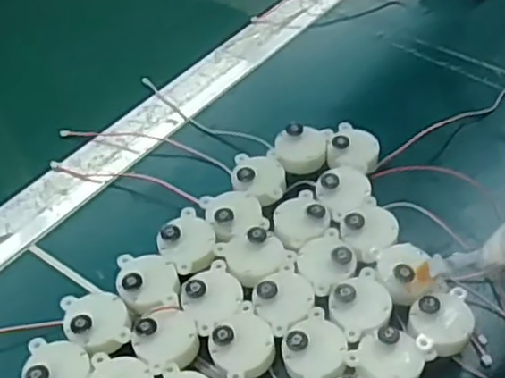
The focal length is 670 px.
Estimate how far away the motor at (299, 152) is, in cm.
42.5
